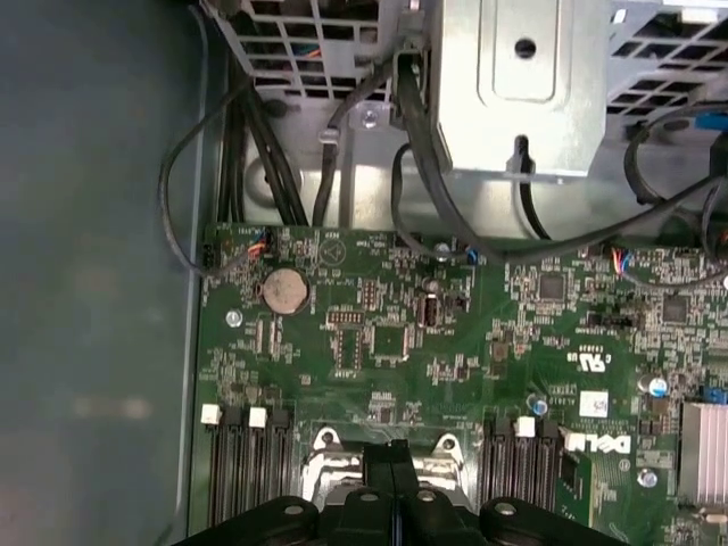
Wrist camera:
> Please compute the straight-line distance between the surface at x=480, y=69 and the surface at x=197, y=241. (in meters) Format: JSON
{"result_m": 0.138}
> In terms of distance to the camera, which is greater: the surface at x=689, y=302 or the surface at x=480, y=69? Format: JSON
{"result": "surface at x=689, y=302"}
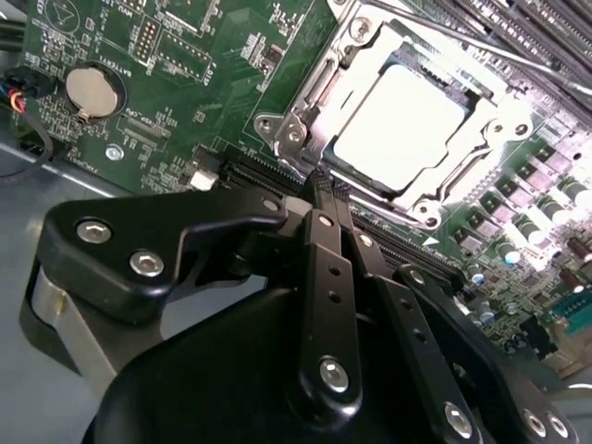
> Please compute the straight-line distance between the surface at x=479, y=331 and the surface at x=41, y=187. (in meters) Format: JSON
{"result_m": 0.173}
> In terms of distance to the camera, which is greater: the surface at x=548, y=222 or the surface at x=22, y=419? Format: JSON
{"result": "surface at x=22, y=419"}
